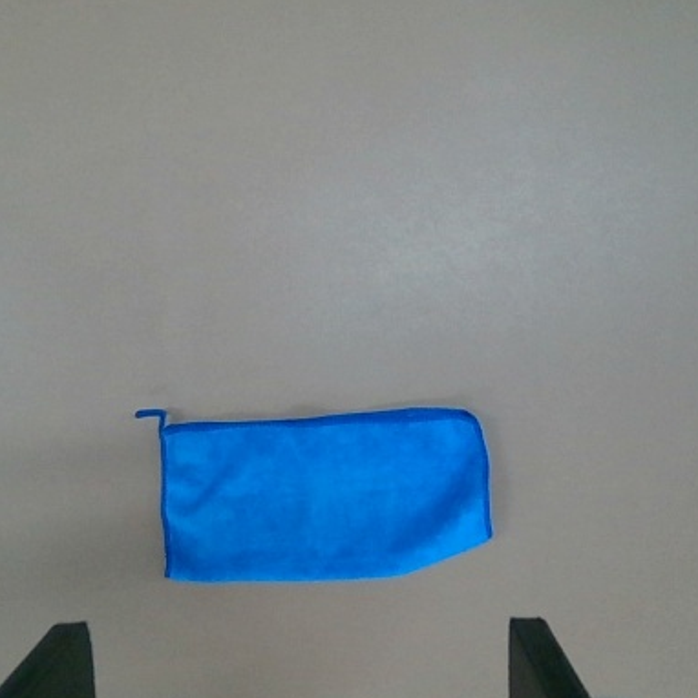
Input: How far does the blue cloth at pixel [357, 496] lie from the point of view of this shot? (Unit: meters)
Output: Roughly 0.645 m.
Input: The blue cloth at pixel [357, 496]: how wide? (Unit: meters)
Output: Best guess: 0.149 m.
